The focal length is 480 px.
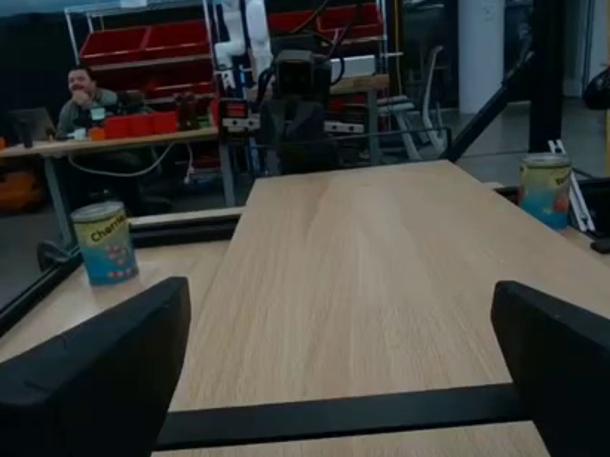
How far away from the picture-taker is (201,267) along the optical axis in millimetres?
680

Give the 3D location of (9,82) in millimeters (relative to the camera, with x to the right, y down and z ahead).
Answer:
(-2567, -1272, 4144)

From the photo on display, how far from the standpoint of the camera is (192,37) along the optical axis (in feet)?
14.093

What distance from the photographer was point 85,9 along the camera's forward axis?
4437 mm

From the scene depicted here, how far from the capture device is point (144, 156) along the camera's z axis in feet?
11.751

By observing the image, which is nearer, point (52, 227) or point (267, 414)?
point (267, 414)

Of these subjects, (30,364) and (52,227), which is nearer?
(30,364)

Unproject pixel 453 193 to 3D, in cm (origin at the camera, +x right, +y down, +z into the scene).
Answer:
(12.2, -2.9, 39.4)

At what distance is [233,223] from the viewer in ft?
2.698

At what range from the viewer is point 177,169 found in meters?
3.629

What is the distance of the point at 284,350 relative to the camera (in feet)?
0.639

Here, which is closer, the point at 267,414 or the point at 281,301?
the point at 267,414

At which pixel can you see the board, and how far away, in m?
[365, 264], 0.268 m

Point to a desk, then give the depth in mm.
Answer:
[106,143], 3228 mm

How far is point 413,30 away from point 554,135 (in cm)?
417.6

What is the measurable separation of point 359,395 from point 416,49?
480.1 cm

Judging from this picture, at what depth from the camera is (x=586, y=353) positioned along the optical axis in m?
0.078

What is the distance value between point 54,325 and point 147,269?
0.166 meters

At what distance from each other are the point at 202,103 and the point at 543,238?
11.038 ft
